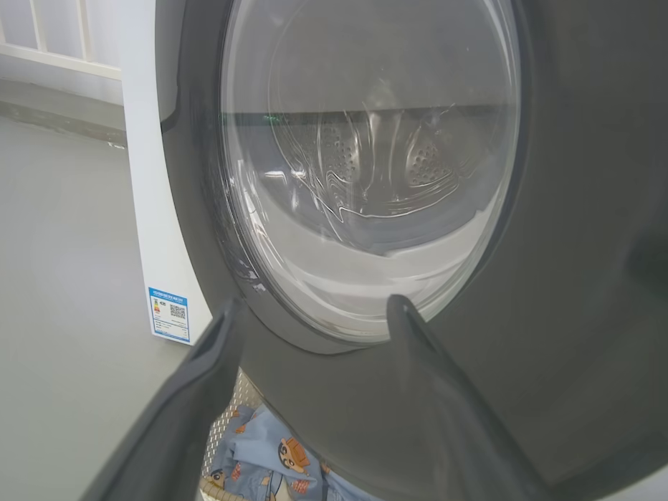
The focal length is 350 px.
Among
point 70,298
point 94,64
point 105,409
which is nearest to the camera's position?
point 105,409

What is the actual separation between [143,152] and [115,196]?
648 millimetres

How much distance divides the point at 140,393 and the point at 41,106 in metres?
1.207

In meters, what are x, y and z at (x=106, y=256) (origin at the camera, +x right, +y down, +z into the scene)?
(-0.498, 0.015, 0.765)

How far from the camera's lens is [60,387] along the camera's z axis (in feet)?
1.691

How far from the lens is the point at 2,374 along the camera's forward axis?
0.508m

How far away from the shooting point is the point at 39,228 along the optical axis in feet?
2.589

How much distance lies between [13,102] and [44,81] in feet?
0.577

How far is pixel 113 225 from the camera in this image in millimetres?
859

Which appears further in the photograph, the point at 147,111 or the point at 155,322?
the point at 155,322

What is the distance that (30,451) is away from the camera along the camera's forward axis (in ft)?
1.442

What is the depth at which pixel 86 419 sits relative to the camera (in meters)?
0.489

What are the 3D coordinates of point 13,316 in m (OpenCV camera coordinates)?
(-0.554, 0.115, 0.592)

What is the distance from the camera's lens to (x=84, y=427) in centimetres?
47.9

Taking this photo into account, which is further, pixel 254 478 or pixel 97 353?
pixel 97 353

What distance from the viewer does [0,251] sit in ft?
2.313

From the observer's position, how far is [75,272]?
2.326 ft

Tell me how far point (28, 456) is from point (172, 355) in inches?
8.66

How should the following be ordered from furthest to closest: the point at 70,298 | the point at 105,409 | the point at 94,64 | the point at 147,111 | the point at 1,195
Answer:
the point at 94,64 > the point at 1,195 > the point at 70,298 > the point at 105,409 > the point at 147,111

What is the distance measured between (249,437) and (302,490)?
88 millimetres

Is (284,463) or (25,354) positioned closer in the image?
(284,463)

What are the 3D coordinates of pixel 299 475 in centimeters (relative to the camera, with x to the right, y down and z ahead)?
(-4.1, 26.4, 41.8)

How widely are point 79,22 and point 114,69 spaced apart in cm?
17.2
